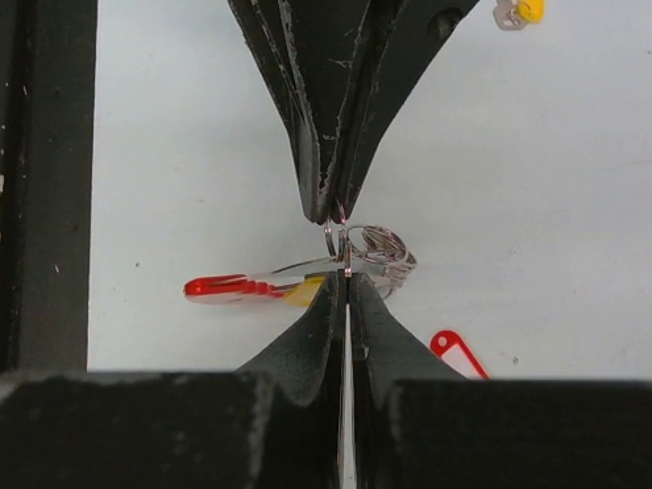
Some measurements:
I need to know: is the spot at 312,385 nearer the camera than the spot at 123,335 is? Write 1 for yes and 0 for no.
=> 1
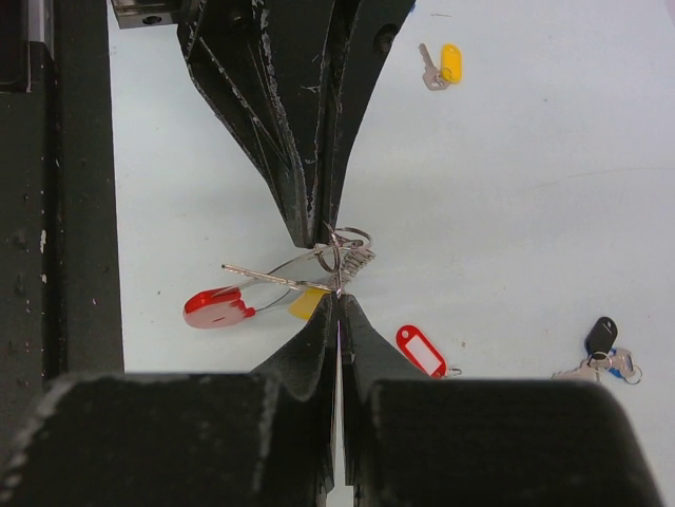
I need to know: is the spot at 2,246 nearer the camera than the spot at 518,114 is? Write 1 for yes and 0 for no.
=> 1
